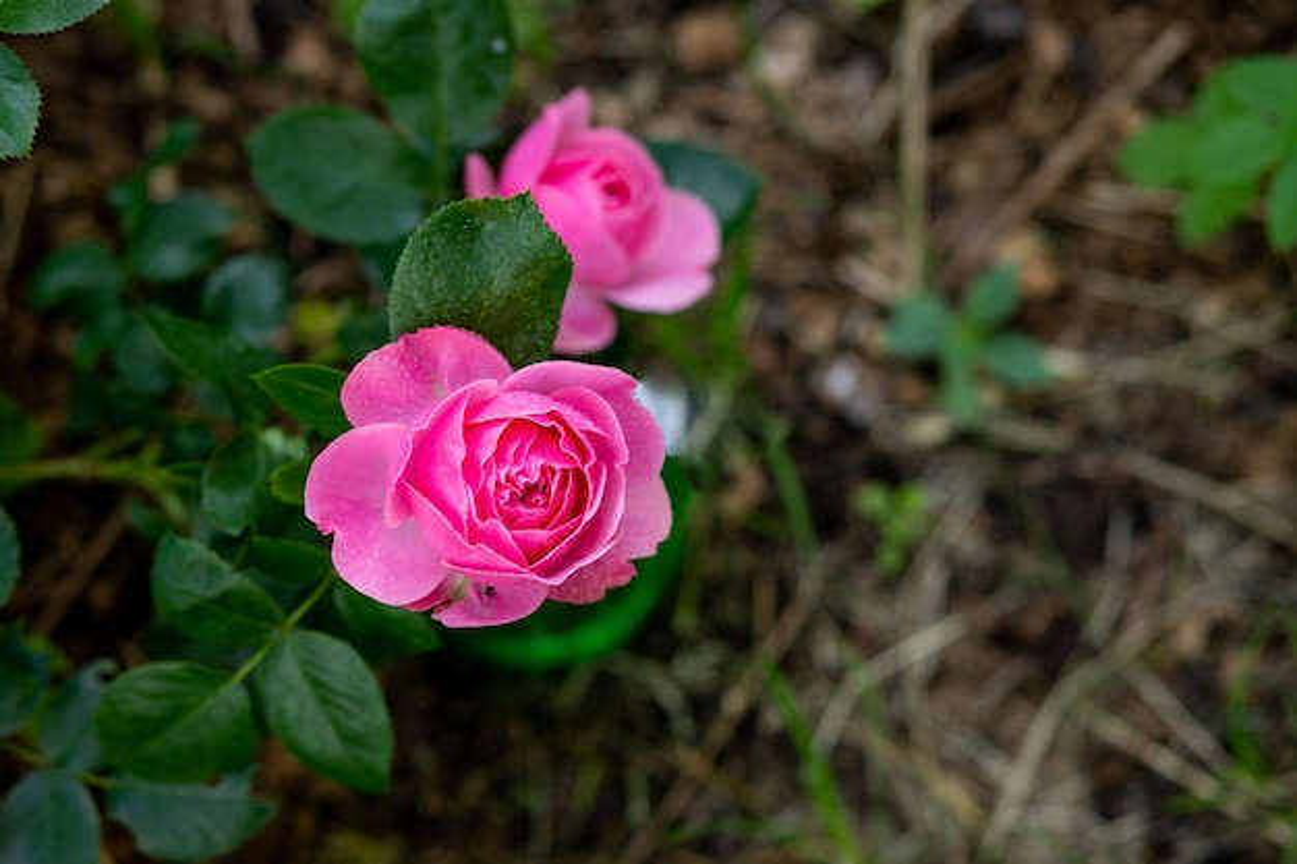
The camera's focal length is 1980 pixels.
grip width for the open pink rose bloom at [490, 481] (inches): 2.6
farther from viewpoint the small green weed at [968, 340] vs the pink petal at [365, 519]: small green weed
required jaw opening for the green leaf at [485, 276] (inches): 1.3
